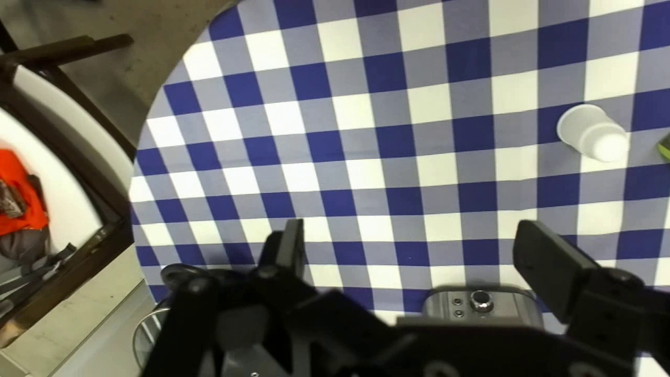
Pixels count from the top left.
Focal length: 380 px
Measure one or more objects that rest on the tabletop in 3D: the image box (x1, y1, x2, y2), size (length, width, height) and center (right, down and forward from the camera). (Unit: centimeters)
- white plastic cup: [557, 104, 629, 162], [4.2, 3.5, 7.4], [25.2, -5.8, 38.0] cm

